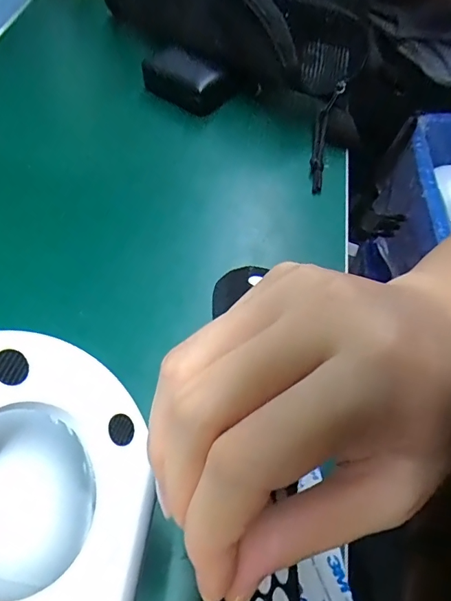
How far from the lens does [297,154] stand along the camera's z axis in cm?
35.1

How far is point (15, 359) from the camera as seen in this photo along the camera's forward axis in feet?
0.402

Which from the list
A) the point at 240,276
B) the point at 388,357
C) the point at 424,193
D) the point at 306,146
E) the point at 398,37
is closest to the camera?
the point at 388,357

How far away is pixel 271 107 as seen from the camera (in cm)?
36.7

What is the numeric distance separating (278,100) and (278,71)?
0.81 inches

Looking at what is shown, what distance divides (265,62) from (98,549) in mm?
348

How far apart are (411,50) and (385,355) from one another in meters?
0.759

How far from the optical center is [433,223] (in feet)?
1.800

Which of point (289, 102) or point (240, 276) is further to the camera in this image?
point (289, 102)

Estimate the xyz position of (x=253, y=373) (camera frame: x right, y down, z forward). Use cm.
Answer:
(0.6, 1.7, 10.1)

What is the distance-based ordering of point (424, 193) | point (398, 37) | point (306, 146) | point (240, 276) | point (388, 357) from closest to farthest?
point (388, 357) < point (240, 276) < point (306, 146) < point (424, 193) < point (398, 37)

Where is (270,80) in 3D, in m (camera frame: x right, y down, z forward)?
(0.036, -0.176, 0.358)

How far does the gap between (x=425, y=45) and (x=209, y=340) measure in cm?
73.9

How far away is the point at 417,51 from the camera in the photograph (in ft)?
2.279

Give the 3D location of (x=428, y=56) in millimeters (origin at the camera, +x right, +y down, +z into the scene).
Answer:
(314, -377, 693)

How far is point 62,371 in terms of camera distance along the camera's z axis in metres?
0.150

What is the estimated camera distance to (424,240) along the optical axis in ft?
1.842

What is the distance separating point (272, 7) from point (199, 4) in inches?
3.12

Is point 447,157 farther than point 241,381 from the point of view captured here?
Yes

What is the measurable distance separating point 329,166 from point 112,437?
0.276 metres

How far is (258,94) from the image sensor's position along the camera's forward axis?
1.230ft

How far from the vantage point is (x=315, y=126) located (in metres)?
0.342
